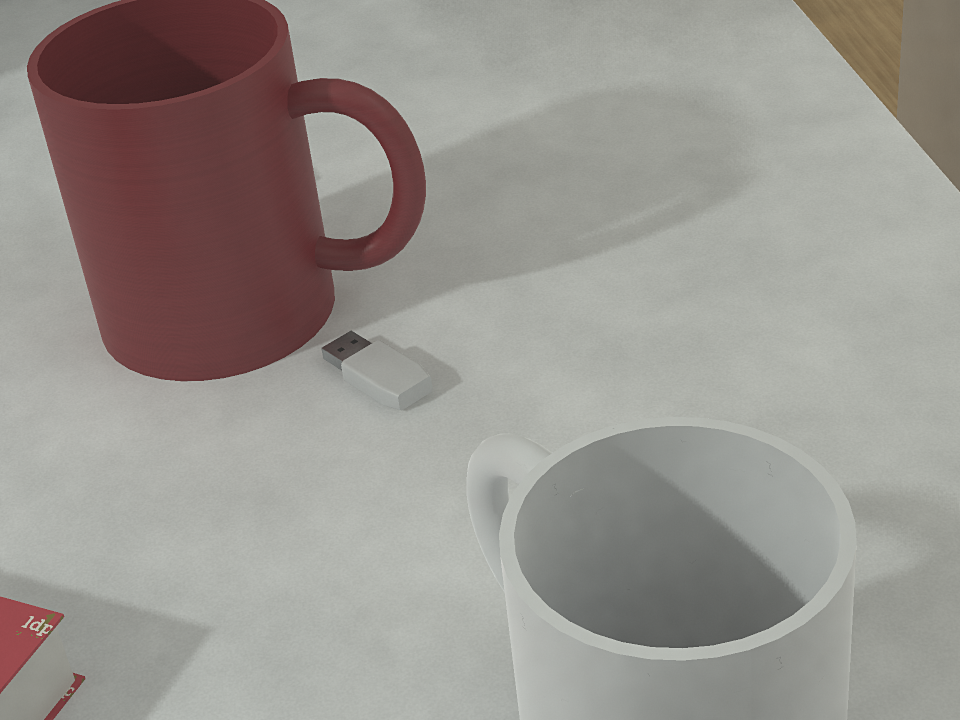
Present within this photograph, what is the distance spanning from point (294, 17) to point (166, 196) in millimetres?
262

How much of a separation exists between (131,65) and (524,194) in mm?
142

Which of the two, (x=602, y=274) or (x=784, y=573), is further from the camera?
(x=602, y=274)

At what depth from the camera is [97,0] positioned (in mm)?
756

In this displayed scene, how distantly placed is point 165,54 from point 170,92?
1.3 centimetres

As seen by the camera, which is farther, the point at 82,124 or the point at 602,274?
the point at 602,274

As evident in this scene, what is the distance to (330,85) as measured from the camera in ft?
1.61

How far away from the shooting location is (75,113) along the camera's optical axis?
470 mm

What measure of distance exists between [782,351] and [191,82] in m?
0.20

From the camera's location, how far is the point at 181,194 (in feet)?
1.58

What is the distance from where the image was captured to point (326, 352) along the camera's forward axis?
517 mm

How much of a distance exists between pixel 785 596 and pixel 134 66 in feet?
0.91

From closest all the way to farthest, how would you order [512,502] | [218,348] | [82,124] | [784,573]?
[512,502] → [784,573] → [82,124] → [218,348]

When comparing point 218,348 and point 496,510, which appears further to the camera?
point 218,348

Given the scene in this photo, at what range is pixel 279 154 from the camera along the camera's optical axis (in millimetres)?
494

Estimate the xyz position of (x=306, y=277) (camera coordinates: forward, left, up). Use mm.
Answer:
(522, 53, 25)

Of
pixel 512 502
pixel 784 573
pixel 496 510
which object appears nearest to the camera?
pixel 512 502

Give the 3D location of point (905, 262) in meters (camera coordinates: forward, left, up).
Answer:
(0.535, -0.134, 0.031)

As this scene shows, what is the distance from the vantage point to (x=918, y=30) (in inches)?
38.09

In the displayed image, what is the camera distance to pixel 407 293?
21.56 inches

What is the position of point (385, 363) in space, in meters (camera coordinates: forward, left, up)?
(0.506, 0.028, -0.001)

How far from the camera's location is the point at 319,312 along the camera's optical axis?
21.00 inches

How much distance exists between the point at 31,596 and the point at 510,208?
219 mm
